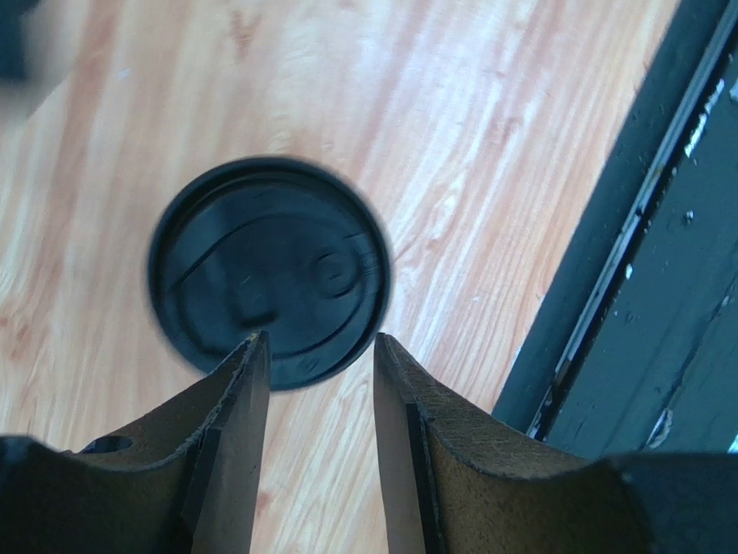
Distance of pixel (689, 316) from the lens? Report lengths in inches.
12.7
What's the as-the-crow-flies distance from pixel (190, 95) to pixel (689, 316)? Report lengths in inches.
12.1
depth from camera for pixel (190, 95)
Report lengths in inches.
9.9
Can you tell how far pixel (599, 248) is from the camera? Report lengths in inches.
12.2
